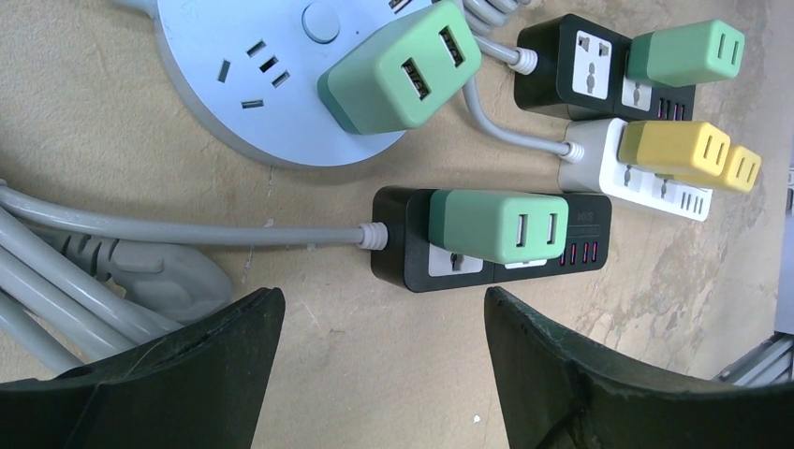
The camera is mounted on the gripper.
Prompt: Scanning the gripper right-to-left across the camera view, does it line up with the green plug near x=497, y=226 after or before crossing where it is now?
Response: before

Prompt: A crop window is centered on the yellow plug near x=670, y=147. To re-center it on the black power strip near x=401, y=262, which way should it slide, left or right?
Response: left

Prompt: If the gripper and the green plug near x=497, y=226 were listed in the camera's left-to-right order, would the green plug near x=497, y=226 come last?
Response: yes

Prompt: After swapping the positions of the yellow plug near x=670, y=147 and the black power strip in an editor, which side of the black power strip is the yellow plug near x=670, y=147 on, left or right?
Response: left

